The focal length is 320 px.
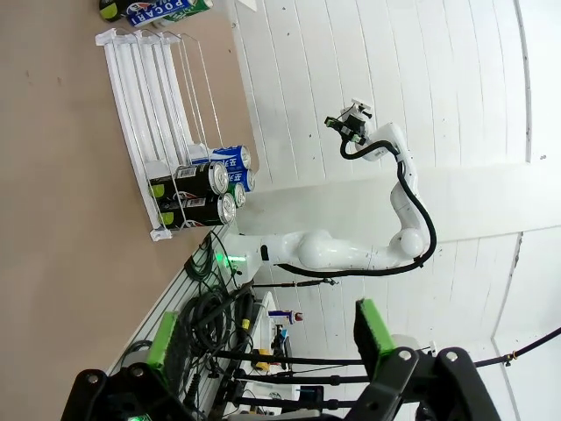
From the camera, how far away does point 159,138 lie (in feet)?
1.885

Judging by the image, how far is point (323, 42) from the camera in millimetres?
1777

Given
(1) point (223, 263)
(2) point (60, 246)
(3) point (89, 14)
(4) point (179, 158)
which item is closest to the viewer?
(2) point (60, 246)

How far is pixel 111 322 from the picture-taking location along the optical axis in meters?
0.424

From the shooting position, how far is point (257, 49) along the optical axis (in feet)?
6.156

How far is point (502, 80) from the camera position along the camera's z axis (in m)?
1.601

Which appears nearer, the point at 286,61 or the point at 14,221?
the point at 14,221

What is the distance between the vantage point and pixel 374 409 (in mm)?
82

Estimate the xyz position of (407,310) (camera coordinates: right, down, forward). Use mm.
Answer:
(1100, 822, 2475)

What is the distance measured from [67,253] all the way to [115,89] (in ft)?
0.904

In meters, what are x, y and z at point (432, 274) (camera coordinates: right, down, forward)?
(1.216, 0.483, 2.271)

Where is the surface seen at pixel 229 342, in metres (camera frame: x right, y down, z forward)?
(-0.186, 0.489, 1.130)

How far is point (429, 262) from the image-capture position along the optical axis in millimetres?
2235

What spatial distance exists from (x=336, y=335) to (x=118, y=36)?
2.840 meters

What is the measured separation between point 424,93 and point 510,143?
0.741 m

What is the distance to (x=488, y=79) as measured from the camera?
5.337 ft

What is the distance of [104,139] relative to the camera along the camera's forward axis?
0.441 m

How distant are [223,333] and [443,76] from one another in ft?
6.268

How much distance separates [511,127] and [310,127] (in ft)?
4.690

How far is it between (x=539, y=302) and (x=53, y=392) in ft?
11.185

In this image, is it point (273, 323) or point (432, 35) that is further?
point (432, 35)

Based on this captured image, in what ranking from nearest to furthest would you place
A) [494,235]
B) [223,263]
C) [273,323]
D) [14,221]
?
[14,221] → [223,263] → [273,323] → [494,235]

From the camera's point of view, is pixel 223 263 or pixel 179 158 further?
pixel 223 263
